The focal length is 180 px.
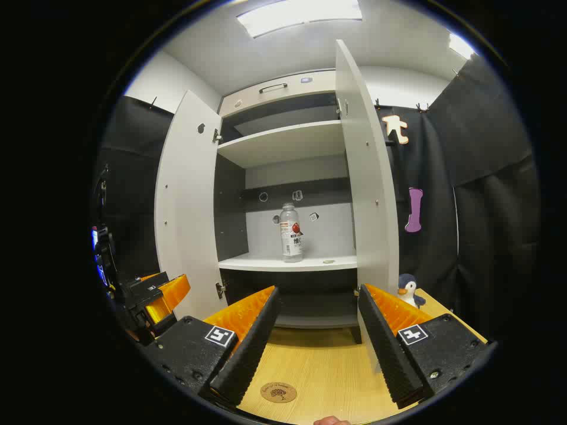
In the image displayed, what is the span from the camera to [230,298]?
1.991 ft

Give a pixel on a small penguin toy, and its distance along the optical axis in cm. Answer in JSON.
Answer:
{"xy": [409, 289], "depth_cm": 40.1}

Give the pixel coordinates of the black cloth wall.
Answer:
(486, 236)

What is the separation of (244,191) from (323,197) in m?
0.383

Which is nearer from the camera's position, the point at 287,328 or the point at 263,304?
the point at 263,304

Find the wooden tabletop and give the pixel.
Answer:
(321, 371)

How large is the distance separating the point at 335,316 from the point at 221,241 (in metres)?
0.502

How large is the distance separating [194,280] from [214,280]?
104mm

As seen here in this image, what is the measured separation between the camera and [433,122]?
2.451ft

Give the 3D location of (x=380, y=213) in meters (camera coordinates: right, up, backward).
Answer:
(0.120, 0.001, -0.201)

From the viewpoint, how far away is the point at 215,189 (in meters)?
0.637

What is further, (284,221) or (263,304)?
(284,221)

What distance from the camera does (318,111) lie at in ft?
2.003

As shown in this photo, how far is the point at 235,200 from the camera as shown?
779 mm

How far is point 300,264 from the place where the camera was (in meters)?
0.495

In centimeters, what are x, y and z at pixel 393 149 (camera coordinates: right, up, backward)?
(65.0, 46.8, -88.5)

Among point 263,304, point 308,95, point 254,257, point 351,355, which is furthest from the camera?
point 254,257

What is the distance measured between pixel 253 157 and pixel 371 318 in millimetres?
779

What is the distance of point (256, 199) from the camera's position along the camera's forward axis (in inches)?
34.04

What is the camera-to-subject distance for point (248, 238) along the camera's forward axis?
0.868 meters
